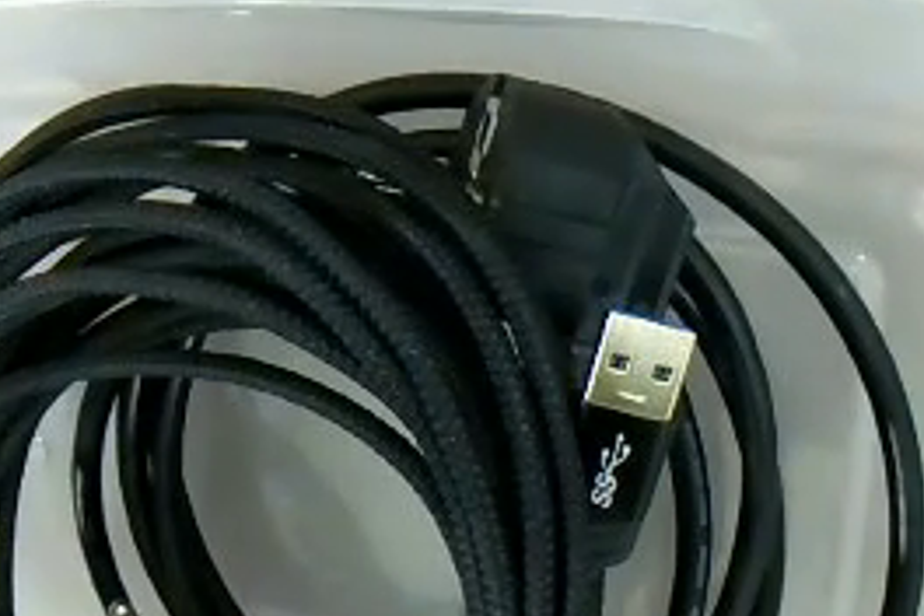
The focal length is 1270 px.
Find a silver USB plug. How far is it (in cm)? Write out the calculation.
Pixel: (642, 383)
Edges: (629, 413), (652, 321)
Size in pixels = sqrt((652 - 629)^2 + (413 - 321)^2) = 95 px
Actual size ≈ 1.4 cm
Distance = focal length * actual size / size in pixels = 1270 * 1.4 / 95 = 18.7 cm
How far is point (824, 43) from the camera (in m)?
0.219
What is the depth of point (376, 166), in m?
0.185
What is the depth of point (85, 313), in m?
0.215
